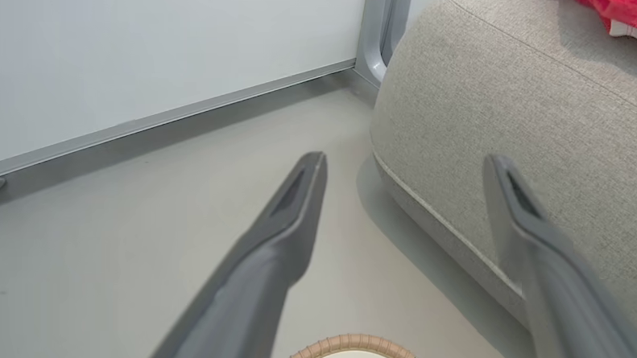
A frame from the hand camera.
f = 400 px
- Work out how far pixel [392, 201] is from the camera's viewpoint.
- I'd estimate 59.2 cm.
- What is the distance between the camera and pixel [95, 206]?
- I'd estimate 54.5 cm.
- Determine whether pixel [507, 143] or pixel [581, 96] is closer to the camera.
- Going with pixel [581, 96].
- How far do you reckon pixel [581, 96] is from pixel [299, 319]?
- Close to 37.0 cm.
